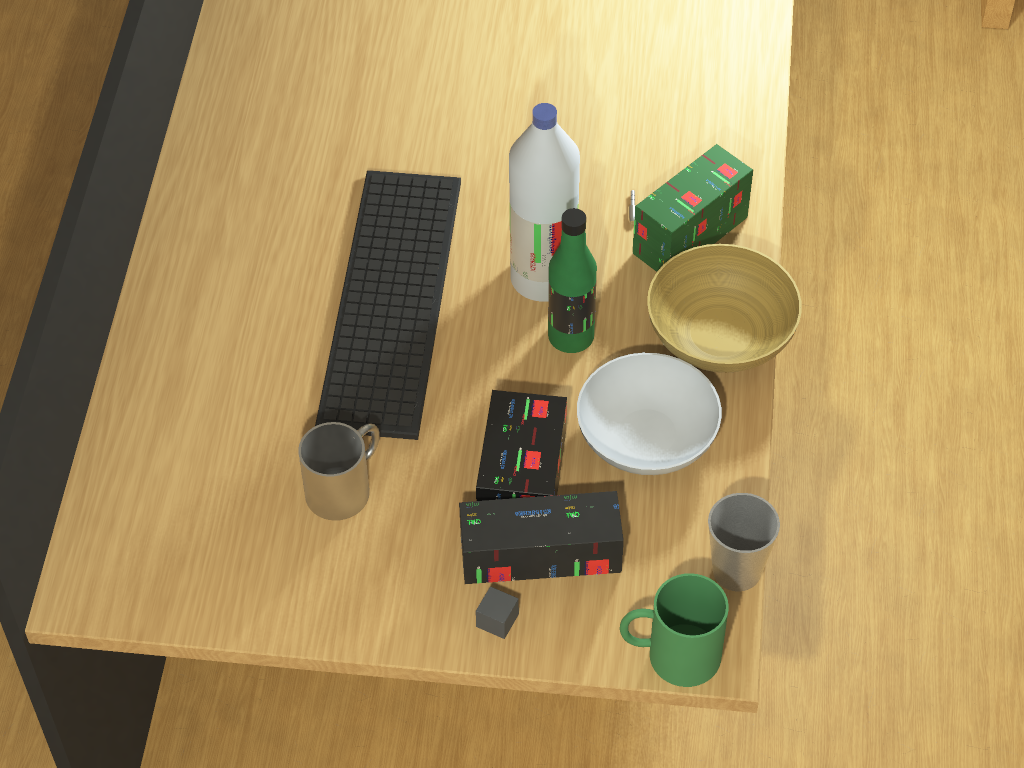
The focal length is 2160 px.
Find the depth of the bottle seen at (572,287). [centimetres]
267 centimetres.

is the camera less than 520 centimetres away from the block seen at (497,612)
Yes.

Find the depth of the mug seen at (336,468). [centimetres]
267 centimetres.

